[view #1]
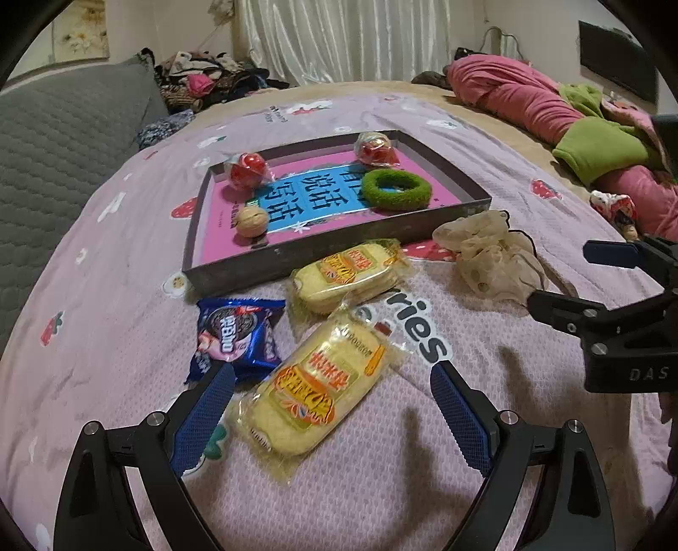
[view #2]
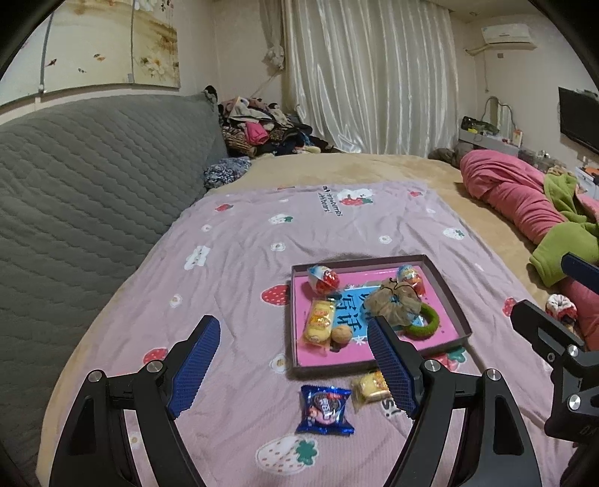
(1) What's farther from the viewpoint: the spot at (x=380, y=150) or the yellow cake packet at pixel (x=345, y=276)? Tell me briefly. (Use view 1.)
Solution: My answer is the spot at (x=380, y=150).
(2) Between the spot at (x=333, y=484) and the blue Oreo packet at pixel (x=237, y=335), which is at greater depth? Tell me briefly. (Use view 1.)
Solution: It would be the blue Oreo packet at pixel (x=237, y=335).
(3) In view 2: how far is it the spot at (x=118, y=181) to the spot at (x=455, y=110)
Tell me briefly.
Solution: Approximately 346.6 centimetres.
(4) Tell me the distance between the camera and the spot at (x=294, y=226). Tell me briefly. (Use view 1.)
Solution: Estimated at 25.7 centimetres.
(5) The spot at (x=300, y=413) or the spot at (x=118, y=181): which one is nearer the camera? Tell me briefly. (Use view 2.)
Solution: The spot at (x=300, y=413) is closest.
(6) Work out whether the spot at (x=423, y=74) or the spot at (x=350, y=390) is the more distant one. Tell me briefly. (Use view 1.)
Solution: That would be the spot at (x=423, y=74).
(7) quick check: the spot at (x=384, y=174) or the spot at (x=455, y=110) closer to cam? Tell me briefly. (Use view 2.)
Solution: That would be the spot at (x=384, y=174).
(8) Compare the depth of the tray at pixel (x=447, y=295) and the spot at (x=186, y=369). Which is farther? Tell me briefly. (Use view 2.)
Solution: The tray at pixel (x=447, y=295) is farther.
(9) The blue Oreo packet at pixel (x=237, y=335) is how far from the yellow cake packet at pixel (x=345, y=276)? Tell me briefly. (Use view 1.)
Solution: Somewhere around 8.3 centimetres.
